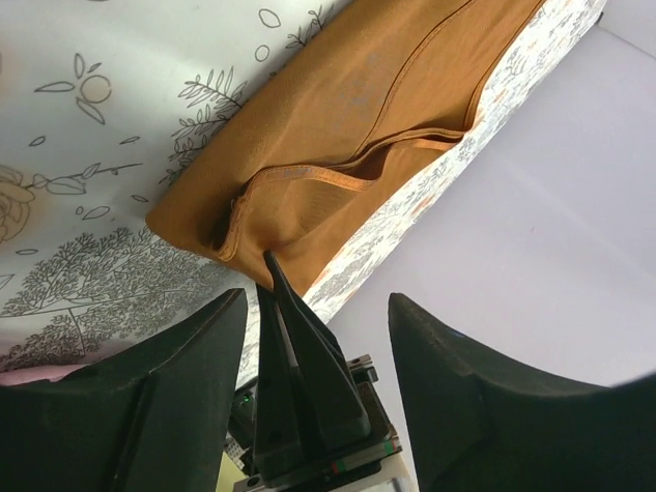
Report the depth value at pixel 240,200. I need it in cm. Number only. 16.2
Report the depth value at pixel 206,99. I need it in cm. Number only. 12.9
Ranking pixel 517,40 and pixel 257,91 by distance from the camera, which comes out farther? pixel 517,40
What's the depth of pixel 343,46 in this frame (cm)? Number only. 14.9
I want to know how far pixel 325,39 is from the camera. I need it in cm. Number only. 14.6
What's the straight distance from pixel 257,91 over to pixel 206,99 (cm)? Number only. 2.3
